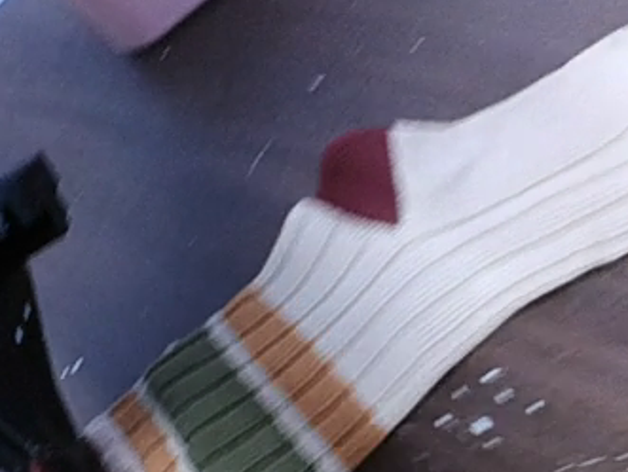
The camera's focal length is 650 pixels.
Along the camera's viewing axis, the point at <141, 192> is 30.2 cm out.
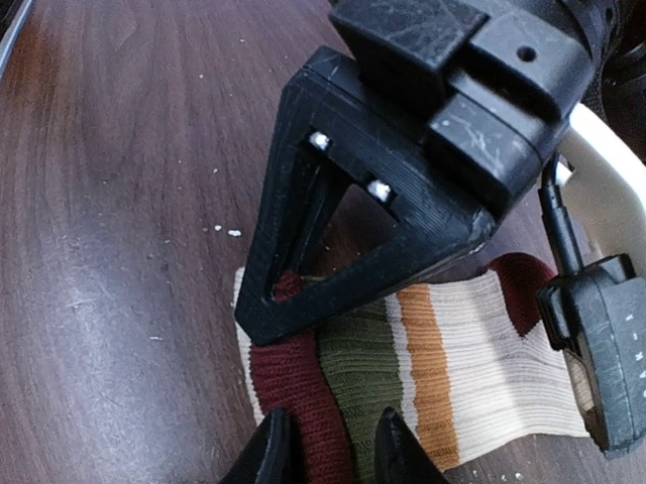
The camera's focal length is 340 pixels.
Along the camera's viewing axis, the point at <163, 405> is 9.7 cm out.
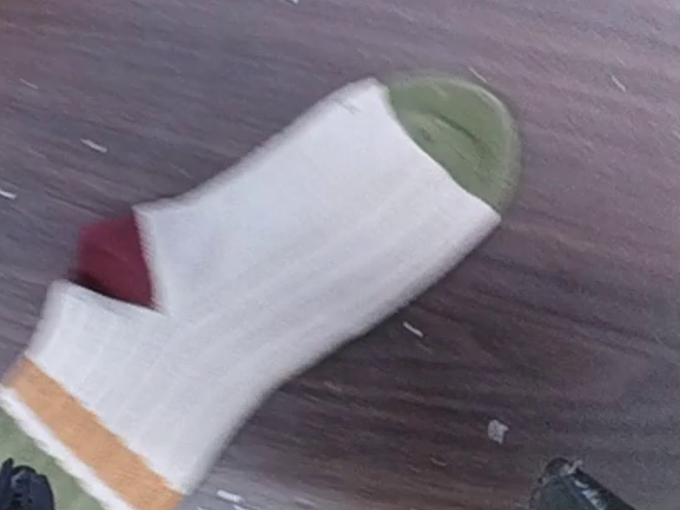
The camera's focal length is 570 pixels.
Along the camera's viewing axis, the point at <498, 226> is 21.7 cm out.
